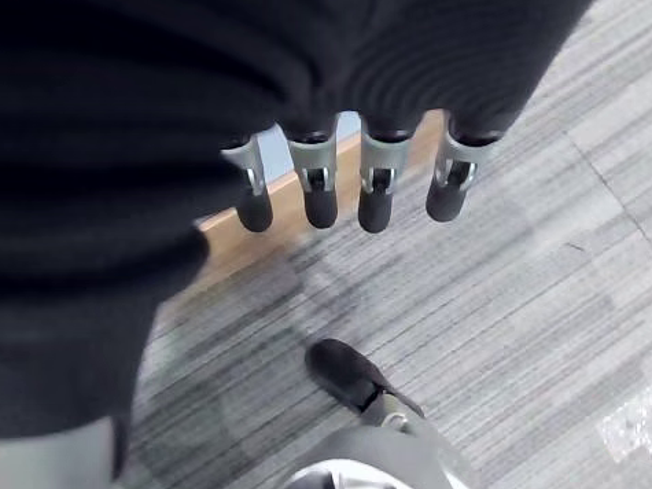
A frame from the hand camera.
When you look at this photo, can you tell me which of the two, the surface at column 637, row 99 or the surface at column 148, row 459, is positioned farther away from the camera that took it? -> The surface at column 637, row 99
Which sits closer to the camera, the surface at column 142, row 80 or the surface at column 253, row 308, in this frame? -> The surface at column 142, row 80
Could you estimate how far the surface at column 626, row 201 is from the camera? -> 0.654 m
